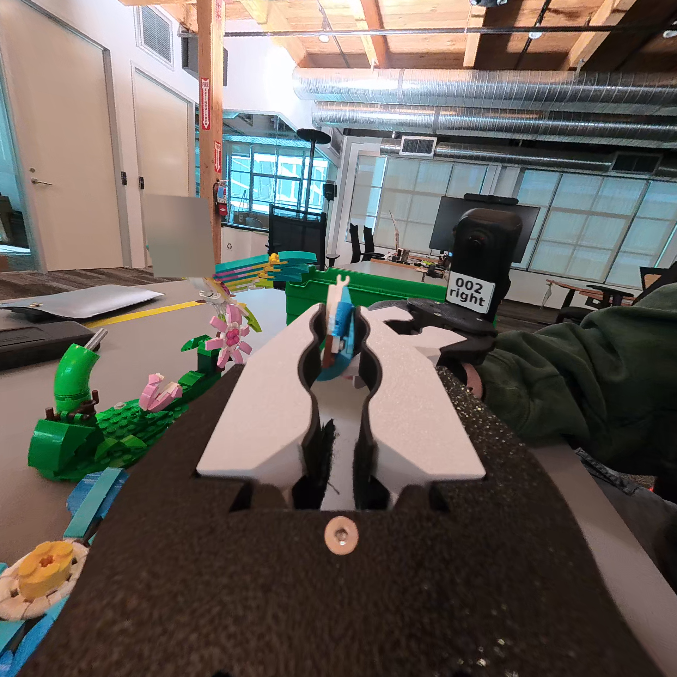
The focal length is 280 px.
The surface at column 604, row 530 is how far from the surface at column 195, row 299?
65 cm

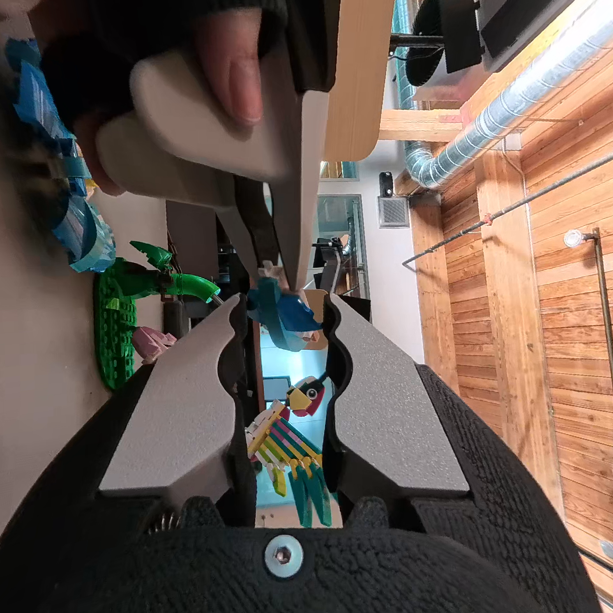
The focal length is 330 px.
The surface at column 546, row 212 is how far from the surface at column 515, row 392?
158 cm

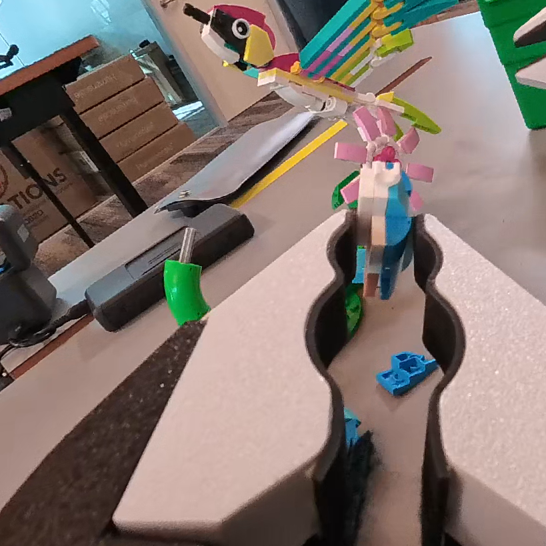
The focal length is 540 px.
The surface at column 213, row 167 is how far from the surface at column 406, row 411?
44 cm

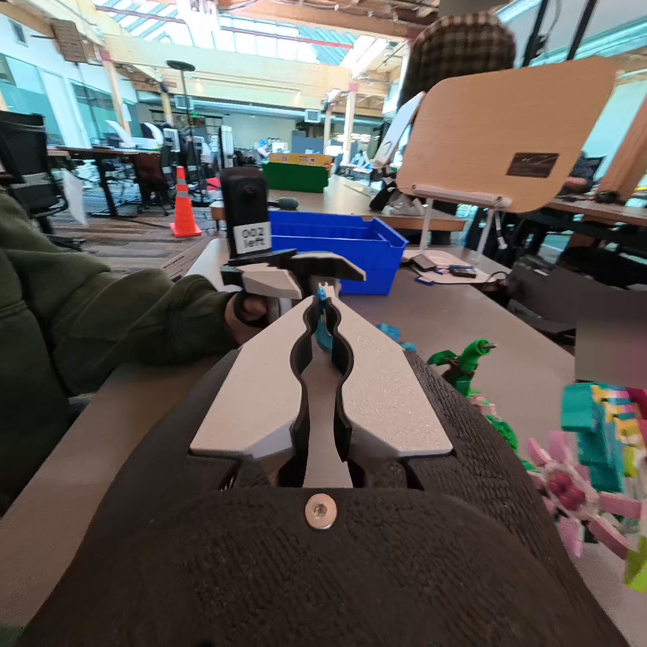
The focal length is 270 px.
The surface at column 301, row 338 is how far from the surface at column 630, row 114?
499 cm

